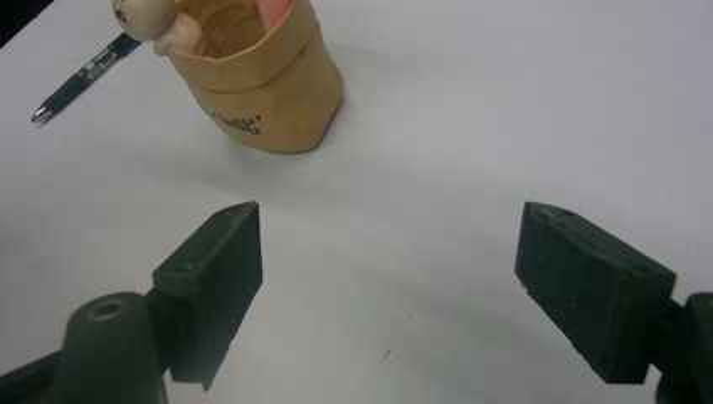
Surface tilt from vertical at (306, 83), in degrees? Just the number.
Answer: 2
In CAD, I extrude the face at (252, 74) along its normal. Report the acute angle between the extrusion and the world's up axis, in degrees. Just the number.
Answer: 87
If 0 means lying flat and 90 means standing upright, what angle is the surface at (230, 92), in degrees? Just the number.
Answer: 88
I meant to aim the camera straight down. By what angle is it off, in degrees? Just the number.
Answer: 32
